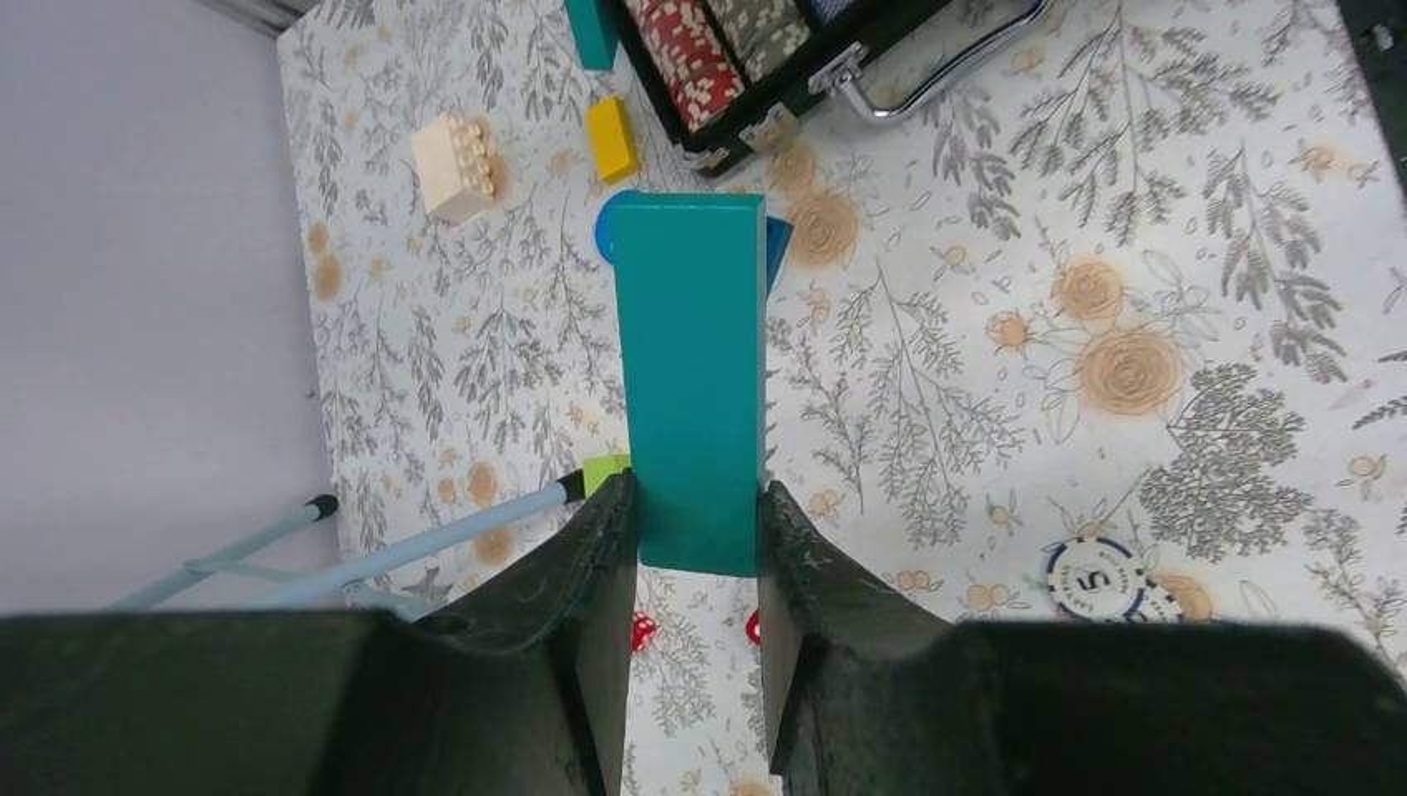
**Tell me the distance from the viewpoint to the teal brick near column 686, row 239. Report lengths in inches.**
It's about 4.7 in away.

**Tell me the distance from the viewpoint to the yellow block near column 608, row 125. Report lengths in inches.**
It's about 18.1 in away.

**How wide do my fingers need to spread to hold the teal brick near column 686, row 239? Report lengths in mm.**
That'd be about 25 mm.

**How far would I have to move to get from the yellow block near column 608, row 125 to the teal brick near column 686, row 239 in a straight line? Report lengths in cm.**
About 37.8 cm, straight-line.

